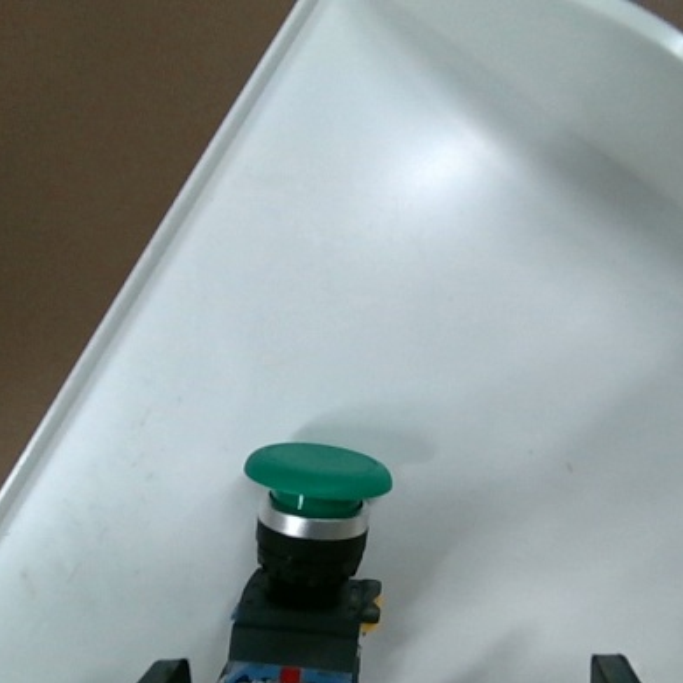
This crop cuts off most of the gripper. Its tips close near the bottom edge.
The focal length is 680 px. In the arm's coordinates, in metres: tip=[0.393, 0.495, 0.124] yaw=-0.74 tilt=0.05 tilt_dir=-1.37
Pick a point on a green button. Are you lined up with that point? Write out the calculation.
Green button: pixel (314, 480)
Where the gripper would land: (394, 601)
Offset right in the picture ≈ -0.018 m
Offset up in the picture ≈ 0.046 m
Picture right, in the arm's axes = (cos(yaw), sin(yaw)) = (cos(-0.74), sin(-0.74)) = (0.738, -0.674)
Picture up, in the arm's axes = (-sin(yaw), cos(yaw)) = (0.674, 0.738)
Move = offset right × picture right + offset up × picture up = -0.018 × (0.738, -0.674) + 0.046 × (0.674, 0.738) = (0.018, 0.046) m
New position = tip + move = (0.393, 0.495) + (0.018, 0.046) = (0.411, 0.541) m
Distance to move = √(0.018² + 0.046²) = 0.049 m
Lined up (within 0.02 m)? 0.049 ≥ 0.02, so no
